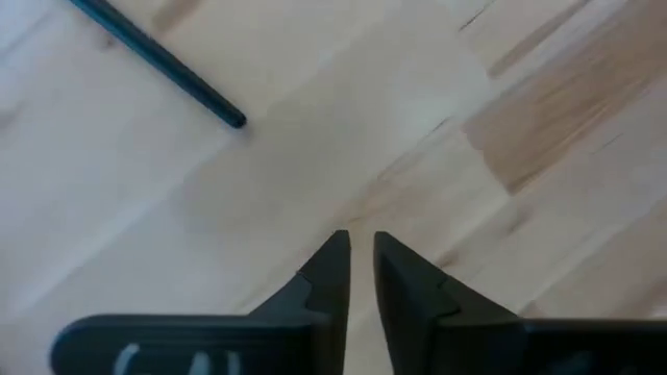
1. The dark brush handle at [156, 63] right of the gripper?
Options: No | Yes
No
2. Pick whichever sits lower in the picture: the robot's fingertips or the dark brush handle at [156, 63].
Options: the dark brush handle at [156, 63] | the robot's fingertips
the robot's fingertips
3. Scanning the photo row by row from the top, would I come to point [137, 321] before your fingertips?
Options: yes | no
no
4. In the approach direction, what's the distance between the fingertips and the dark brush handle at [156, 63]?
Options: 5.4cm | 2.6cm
2.6cm
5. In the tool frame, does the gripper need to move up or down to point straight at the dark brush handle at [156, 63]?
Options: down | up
up
